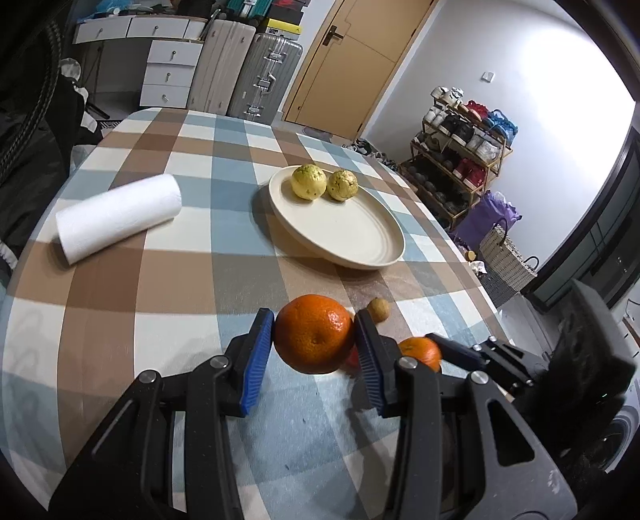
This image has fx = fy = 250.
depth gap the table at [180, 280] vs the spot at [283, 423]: 4.0 centimetres
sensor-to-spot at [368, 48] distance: 180.9 centimetres
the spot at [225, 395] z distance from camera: 6.5 centimetres
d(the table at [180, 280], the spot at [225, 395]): 14.2 centimetres
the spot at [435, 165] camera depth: 176.4 centimetres
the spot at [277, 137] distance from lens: 48.4 centimetres
